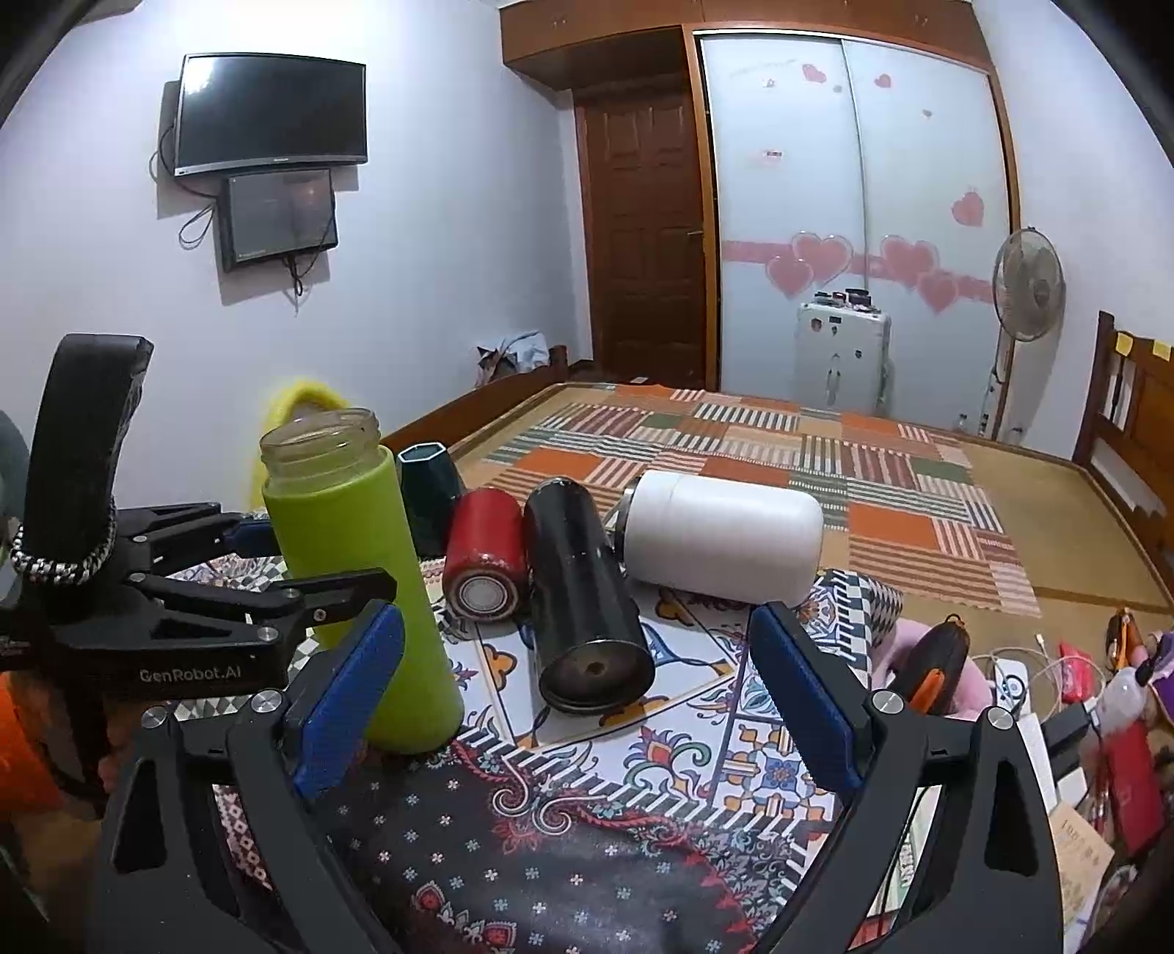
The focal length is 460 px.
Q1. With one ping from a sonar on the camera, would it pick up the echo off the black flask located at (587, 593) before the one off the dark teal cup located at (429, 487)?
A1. Yes.

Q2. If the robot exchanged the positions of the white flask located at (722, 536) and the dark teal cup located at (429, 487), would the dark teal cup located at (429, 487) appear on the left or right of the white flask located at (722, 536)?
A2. Right.

